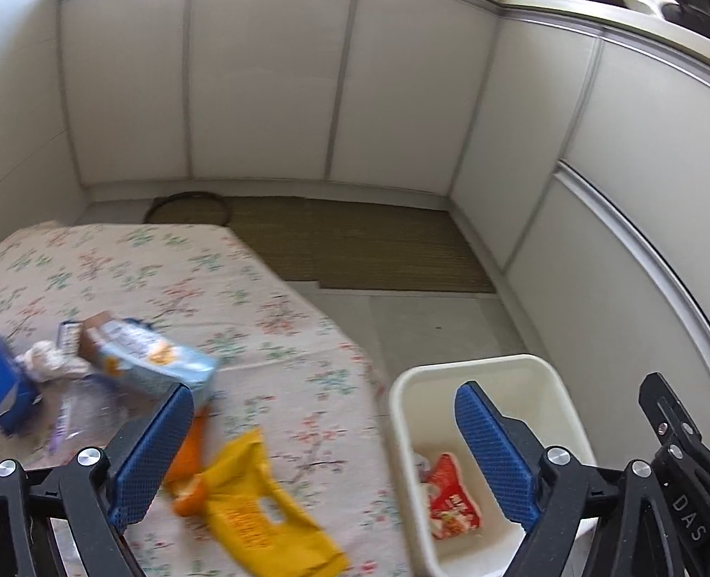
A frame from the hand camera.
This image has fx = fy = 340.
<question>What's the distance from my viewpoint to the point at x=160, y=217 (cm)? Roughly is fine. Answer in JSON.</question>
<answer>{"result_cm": 83}</answer>
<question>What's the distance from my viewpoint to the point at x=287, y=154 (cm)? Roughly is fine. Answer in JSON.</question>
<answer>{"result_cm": 87}</answer>
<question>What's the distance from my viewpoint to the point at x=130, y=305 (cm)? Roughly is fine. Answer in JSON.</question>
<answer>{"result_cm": 30}</answer>
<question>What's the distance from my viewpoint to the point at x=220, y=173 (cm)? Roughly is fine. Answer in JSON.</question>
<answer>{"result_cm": 87}</answer>
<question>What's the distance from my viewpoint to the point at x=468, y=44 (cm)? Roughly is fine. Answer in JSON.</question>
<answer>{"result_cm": 69}</answer>
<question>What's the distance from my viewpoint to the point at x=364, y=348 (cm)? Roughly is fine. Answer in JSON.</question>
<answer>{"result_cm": 66}</answer>
